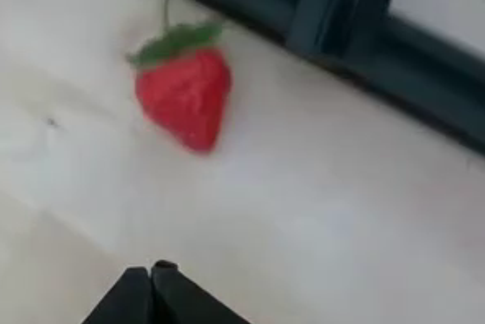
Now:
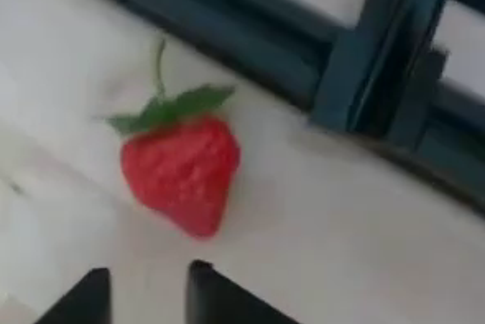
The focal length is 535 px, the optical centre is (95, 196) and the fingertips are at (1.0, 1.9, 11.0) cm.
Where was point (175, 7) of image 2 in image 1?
out of view
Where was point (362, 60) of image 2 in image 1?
out of view
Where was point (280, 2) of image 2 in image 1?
out of view
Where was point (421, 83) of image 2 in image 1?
[369, 14]
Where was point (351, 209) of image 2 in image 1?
[323, 127]
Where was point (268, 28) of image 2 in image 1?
out of view
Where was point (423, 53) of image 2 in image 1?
out of view
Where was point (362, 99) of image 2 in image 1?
[324, 29]
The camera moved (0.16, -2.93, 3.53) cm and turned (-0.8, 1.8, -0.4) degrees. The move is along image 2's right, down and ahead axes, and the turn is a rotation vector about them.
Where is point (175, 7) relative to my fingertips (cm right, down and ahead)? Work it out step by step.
Same point in image 1: out of view, so can't triangulate
Depth: about 14.2 cm
Right of the camera = (x - centre x) * depth / focal length = (175 - 95) * 14.2 / 535 = 2.1 cm
Down from the camera = (y - centre y) * depth / focal length = (7 - 196) * 14.2 / 535 = -5.0 cm
Offset = (right, down, depth) - fingertips = (2.1, -5.0, 14.2) - (1.0, 1.9, 11.0) = (1.1, -6.9, 3.2) cm
Is that point where the fingertips would close? no
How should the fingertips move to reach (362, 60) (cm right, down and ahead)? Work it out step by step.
Same point in image 1: out of view, so can't triangulate
Depth: about 12.3 cm
Right of the camera = (x - centre x) * depth / focal length = (362 - 95) * 12.3 / 535 = 6.1 cm
Down from the camera = (y - centre y) * depth / focal length = (60 - 196) * 12.3 / 535 = -3.1 cm
Offset = (right, down, depth) - fingertips = (6.1, -3.1, 12.3) - (1.0, 1.9, 11.0) = (5.1, -5.0, 1.3) cm
Is that point where the fingertips would close? no
